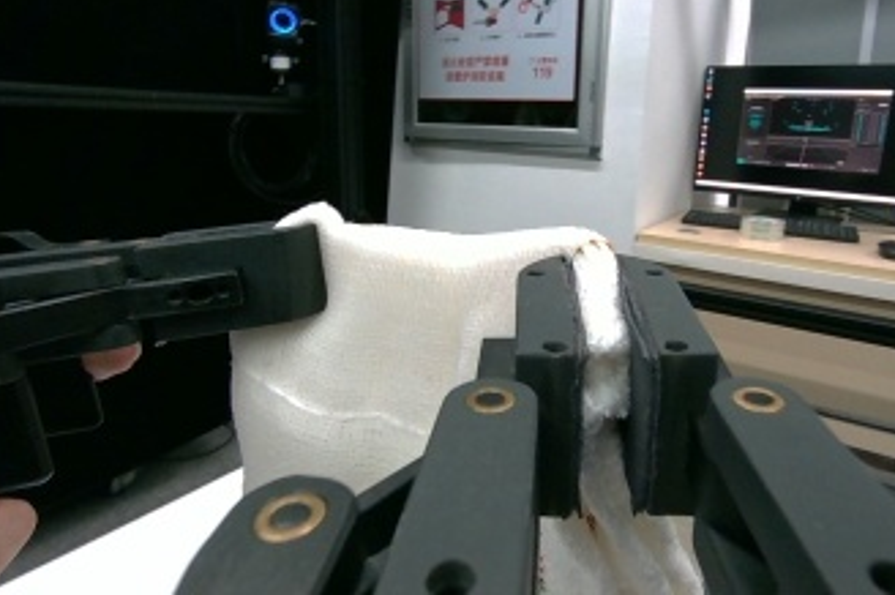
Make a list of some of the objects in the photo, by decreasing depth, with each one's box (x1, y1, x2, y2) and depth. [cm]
- black keyboard: [682, 210, 860, 243]; 157.0 cm
- small white box: [742, 216, 786, 240]; 143.5 cm

